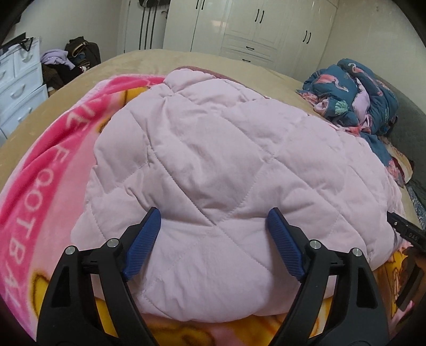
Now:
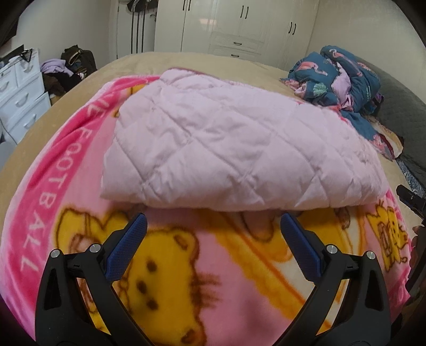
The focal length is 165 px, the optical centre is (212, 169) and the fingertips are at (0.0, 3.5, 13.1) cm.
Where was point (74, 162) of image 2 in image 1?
[44, 200]
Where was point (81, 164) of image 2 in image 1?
[52, 204]
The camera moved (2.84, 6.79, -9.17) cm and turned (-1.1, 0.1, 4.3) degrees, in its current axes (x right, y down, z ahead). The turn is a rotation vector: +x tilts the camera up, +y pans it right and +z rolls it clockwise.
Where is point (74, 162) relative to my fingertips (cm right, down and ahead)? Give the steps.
In image 1: (44, 200)
Lens distortion: too large to triangulate
Depth: about 21.6 cm
Right of the camera: about -24.7 cm
Down from the camera: about -1.2 cm
Offset = (right, down, depth) - fingertips = (-24.7, -1.2, 21.6) - (0.0, 3.5, 13.1) = (-24.7, -4.7, 8.5) cm
Between the fingers? no
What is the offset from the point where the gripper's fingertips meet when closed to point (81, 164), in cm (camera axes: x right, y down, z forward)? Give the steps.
In image 1: (52, 204)
Lens distortion: too large to triangulate
Depth: about 21.8 cm
Right of the camera: about -22.7 cm
Down from the camera: about -0.9 cm
Offset = (right, down, depth) - fingertips = (-22.7, -0.9, 21.8) - (0.0, 3.5, 13.1) = (-22.7, -4.4, 8.7) cm
Between the fingers? no
